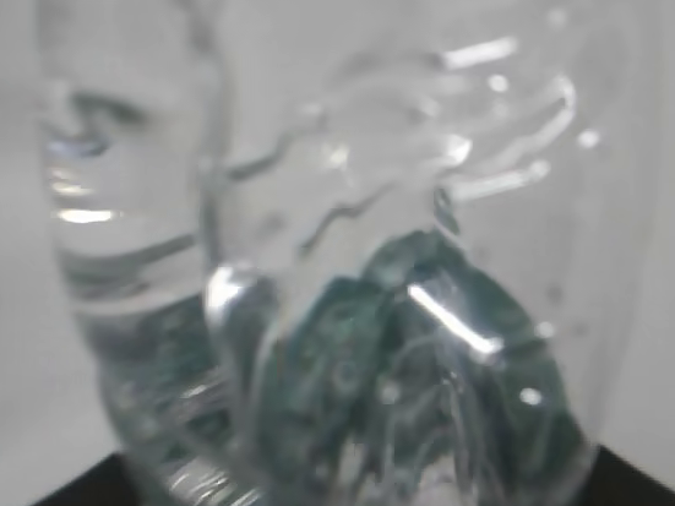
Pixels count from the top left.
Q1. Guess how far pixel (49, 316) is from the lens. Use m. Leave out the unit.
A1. 0.300

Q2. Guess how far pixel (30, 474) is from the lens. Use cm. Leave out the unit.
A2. 28.8

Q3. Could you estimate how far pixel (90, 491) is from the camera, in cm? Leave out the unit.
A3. 7.3

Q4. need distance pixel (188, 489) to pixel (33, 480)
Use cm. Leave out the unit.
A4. 25.6

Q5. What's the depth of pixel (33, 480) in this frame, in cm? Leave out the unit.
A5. 29.0

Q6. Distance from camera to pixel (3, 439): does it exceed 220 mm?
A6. yes

